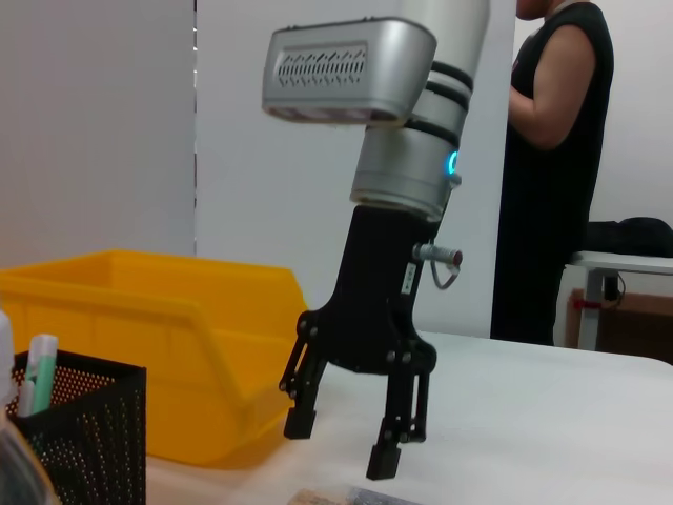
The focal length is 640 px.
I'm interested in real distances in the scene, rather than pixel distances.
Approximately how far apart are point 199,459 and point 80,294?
139mm

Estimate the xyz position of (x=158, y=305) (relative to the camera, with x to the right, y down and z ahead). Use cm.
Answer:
(-11.1, 3.3, 41.8)

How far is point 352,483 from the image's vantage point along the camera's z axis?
432mm

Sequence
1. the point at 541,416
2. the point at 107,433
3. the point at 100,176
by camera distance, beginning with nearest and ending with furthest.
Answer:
1. the point at 107,433
2. the point at 541,416
3. the point at 100,176

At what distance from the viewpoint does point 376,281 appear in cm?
35.5

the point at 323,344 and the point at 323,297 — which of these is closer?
the point at 323,344

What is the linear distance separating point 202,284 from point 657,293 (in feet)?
7.621

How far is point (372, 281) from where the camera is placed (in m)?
0.356

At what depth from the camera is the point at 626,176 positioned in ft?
7.950

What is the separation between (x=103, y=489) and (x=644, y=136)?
250.7 cm

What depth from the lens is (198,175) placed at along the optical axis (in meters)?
0.879

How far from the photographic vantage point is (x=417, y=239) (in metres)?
0.356

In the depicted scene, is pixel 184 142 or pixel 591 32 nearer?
pixel 184 142

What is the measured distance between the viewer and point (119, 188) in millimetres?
719

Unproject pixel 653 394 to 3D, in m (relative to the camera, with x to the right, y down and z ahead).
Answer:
(0.311, 0.133, 0.621)

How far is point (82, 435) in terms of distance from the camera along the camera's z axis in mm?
279

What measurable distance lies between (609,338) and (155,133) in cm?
194.4

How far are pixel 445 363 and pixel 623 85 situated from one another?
208.3 cm

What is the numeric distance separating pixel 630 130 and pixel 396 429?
2380mm

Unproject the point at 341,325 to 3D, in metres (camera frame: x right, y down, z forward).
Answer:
(0.007, 0.040, 0.362)

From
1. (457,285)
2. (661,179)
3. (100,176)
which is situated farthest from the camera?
(661,179)

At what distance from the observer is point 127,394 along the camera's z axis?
302 mm

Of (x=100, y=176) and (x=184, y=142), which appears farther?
(x=184, y=142)
